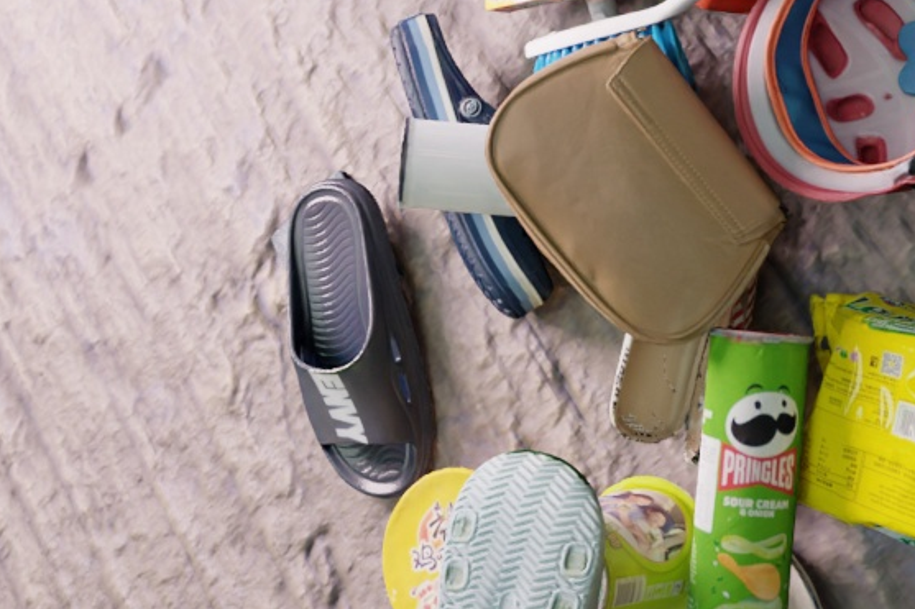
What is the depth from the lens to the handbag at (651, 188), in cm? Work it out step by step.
Opposite edges: (535, 74), (726, 321)
True span parallel to the image plane ~ 21.1 cm
Span in the image = sqrt((726 - 535)**2 + (321 - 74)**2) = 312 px
Focal length ~ 1510 px
Depth = focal length * true span / span in the image = 1510 * 21.1 / 312 = 102.1 cm
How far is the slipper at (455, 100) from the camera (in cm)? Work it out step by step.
Opposite edges: (416, 14), (522, 317)
True span parallel to the image plane ~ 25.1 cm
Span in the image = sqrt((522 - 416)**2 + (317 - 14)**2) = 321 px
Depth = focal length * true span / span in the image = 1510 * 25.1 / 321 = 118.1 cm
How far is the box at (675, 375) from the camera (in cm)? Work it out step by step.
Opposite edges: (757, 279), (687, 449)
True span parallel to the image plane ~ 13.3 cm
Span in the image = sqrt((757 - 687)**2 + (449 - 279)**2) = 184 px
Depth = focal length * true span / span in the image = 1510 * 13.3 / 184 = 109.1 cm
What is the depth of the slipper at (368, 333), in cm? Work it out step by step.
Opposite edges: (316, 184), (394, 496)
True span parallel to the image plane ~ 26.2 cm
Span in the image = sqrt((394 - 316)**2 + (496 - 184)**2) = 322 px
Depth = focal length * true span / span in the image = 1510 * 26.2 / 322 = 122.9 cm
